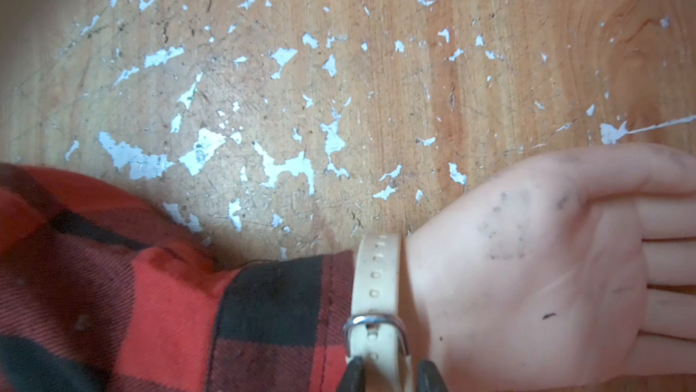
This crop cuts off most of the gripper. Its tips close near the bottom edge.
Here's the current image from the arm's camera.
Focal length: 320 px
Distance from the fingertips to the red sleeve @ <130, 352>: 8 cm.
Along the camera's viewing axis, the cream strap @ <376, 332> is 9 cm out.
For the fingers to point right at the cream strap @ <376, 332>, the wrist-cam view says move up.
